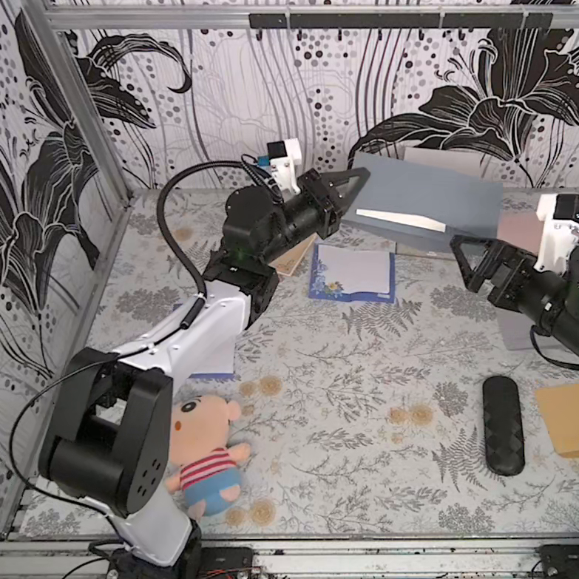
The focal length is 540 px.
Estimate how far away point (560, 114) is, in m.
1.13
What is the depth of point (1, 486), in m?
0.86
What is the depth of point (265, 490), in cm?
83.0
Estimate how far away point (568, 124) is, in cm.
113.9
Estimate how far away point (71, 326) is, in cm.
107.0
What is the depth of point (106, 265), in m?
1.16
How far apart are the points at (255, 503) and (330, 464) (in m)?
0.12
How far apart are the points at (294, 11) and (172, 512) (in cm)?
78.4
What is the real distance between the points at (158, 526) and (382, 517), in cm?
34.9
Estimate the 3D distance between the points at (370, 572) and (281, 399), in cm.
29.6
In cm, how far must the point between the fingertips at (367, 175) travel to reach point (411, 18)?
34.3
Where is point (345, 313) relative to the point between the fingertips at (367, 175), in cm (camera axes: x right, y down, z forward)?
-3.4, 23.3, 25.3
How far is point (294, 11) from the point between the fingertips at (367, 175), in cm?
36.4
